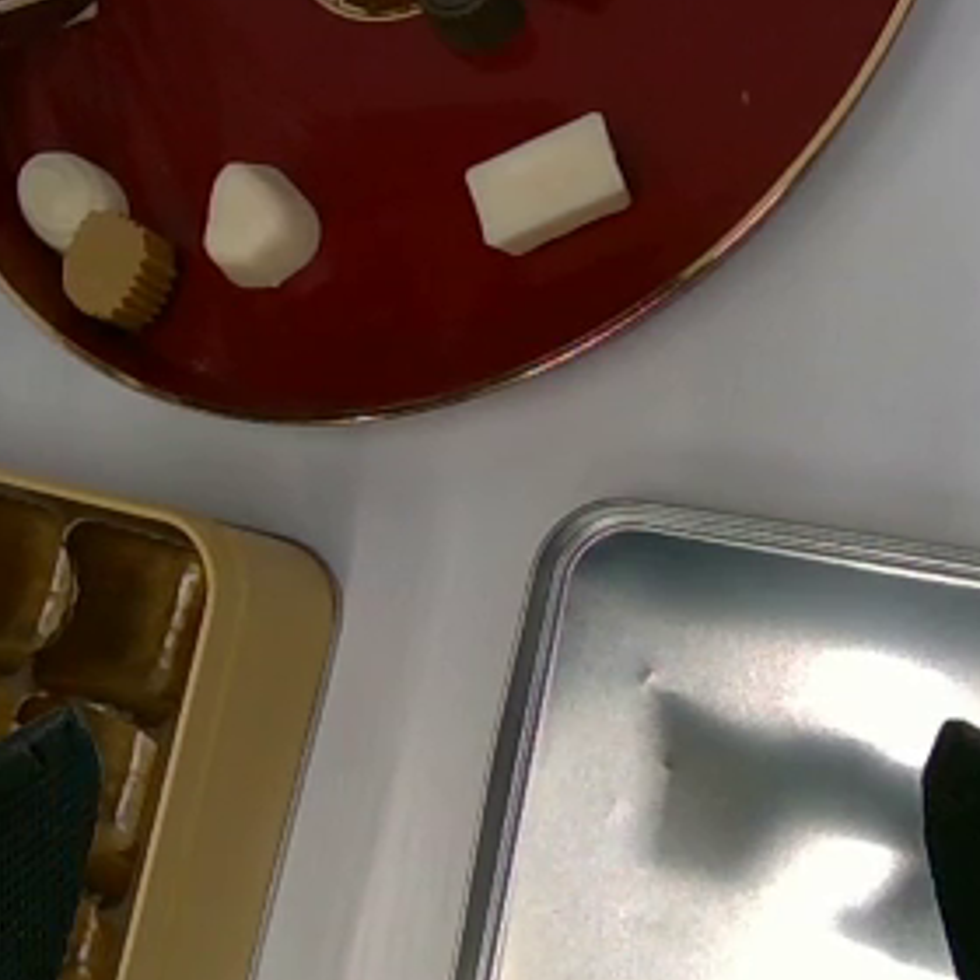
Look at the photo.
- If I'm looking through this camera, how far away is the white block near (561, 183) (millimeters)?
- About 328 millimeters.
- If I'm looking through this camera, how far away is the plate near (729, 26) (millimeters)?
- About 333 millimeters.
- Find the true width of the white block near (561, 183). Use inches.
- About 1 inch.
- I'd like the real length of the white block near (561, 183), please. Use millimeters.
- About 35 millimeters.
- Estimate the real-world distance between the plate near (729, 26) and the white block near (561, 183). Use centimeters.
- About 6 centimeters.
